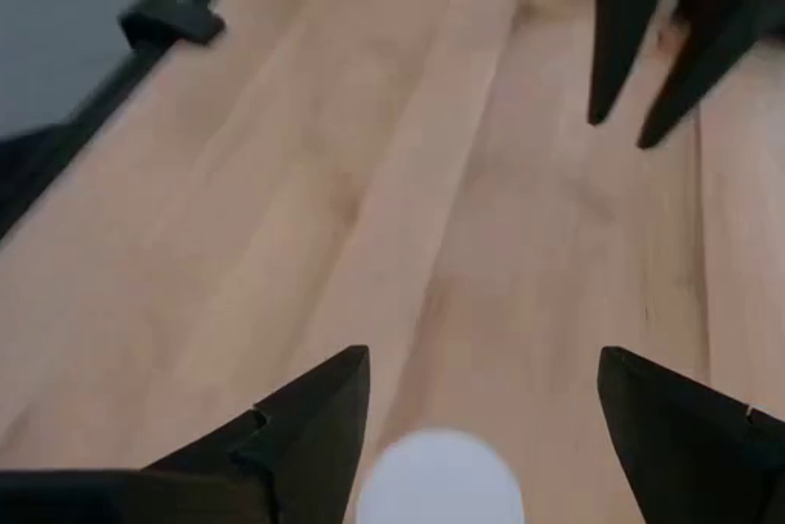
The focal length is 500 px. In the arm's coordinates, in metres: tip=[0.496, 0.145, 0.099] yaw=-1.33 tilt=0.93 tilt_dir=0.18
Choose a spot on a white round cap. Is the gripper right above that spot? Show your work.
White round cap: at (441, 497)
Spot straight below the gripper: (466, 426)
Gap right in the image ≈ -0.007 m
Gap up in the image ≈ -0.020 m
Image right, in the arm's axes = (cos(yaw), sin(yaw)) = (cos(-1.33), sin(-1.33)) = (0.238, -0.971)
Image up, in the arm's axes = (-sin(yaw), cos(yaw)) = (0.971, 0.238)
Move = gap right · image right + gap up · image up = -0.007 · (0.238, -0.971) + (-0.020) · (0.971, 0.238) = (-0.021, 0.002) m
Target = tip + move = (0.496, 0.145) + (-0.021, 0.002) = (0.475, 0.147) m
Length of the move = √((-0.021)² + 0.002²) = 0.021 m
Lined up (within 0.02 m)? 0.021 ≥ 0.02, so no
